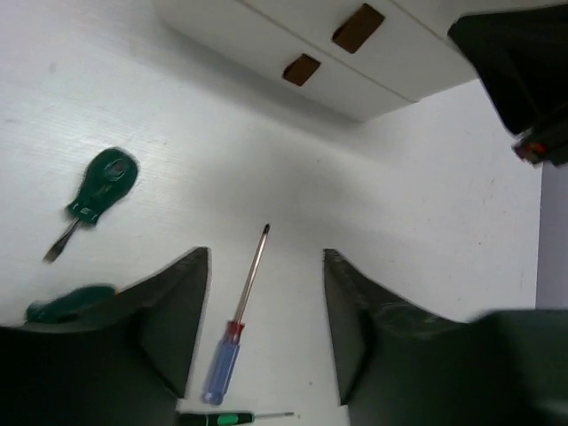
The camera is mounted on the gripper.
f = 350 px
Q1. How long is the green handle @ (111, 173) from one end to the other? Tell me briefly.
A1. The physical length of the green handle @ (111, 173) comes to roughly 59mm.

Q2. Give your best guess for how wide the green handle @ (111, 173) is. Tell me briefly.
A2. A grasp on the green handle @ (111, 173) requires a jaw opening of about 30mm.

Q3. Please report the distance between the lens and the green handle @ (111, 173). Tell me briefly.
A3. The green handle @ (111, 173) sits 255mm from the camera.

